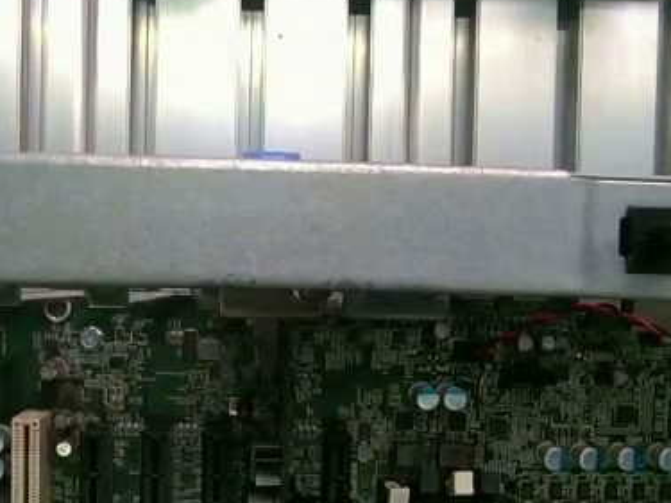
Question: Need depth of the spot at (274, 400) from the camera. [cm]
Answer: 23.7 cm

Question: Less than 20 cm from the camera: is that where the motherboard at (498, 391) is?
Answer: No

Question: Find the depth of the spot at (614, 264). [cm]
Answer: 9.8 cm

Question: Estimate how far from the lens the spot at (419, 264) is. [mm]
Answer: 93 mm

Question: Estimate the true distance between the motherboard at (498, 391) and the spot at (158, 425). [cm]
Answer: 11.8 cm

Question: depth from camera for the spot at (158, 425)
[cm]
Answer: 23.2 cm

